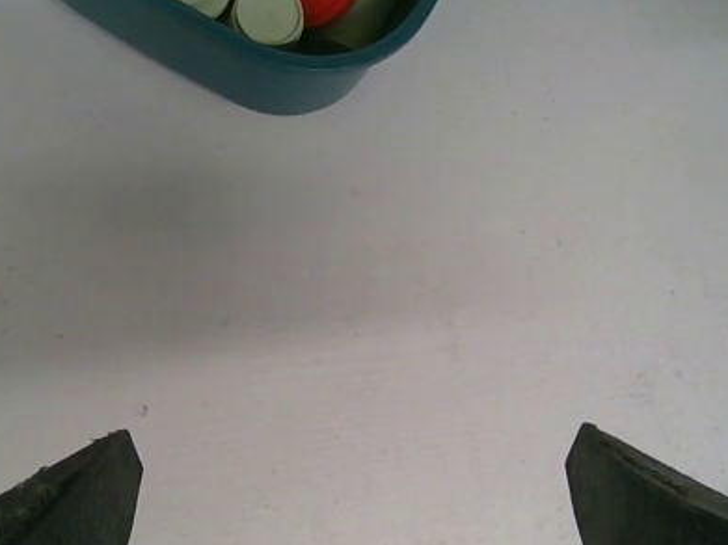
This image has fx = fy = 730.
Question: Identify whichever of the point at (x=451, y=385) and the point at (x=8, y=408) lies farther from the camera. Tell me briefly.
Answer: The farther one is the point at (x=451, y=385).

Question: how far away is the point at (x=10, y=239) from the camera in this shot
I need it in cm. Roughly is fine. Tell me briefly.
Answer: That's 26 cm.

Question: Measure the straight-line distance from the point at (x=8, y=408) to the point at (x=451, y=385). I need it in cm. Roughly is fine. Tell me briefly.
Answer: About 17 cm.

